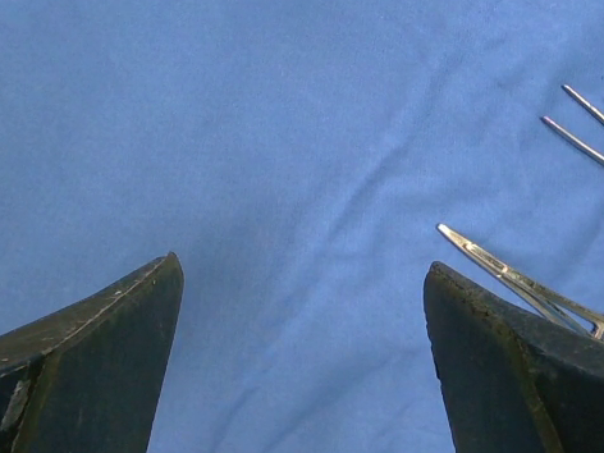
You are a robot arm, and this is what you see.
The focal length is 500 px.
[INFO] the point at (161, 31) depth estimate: 230 mm
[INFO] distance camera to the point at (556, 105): 254 mm
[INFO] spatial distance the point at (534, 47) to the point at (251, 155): 152 mm
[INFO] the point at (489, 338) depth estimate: 96 mm
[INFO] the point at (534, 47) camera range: 248 mm
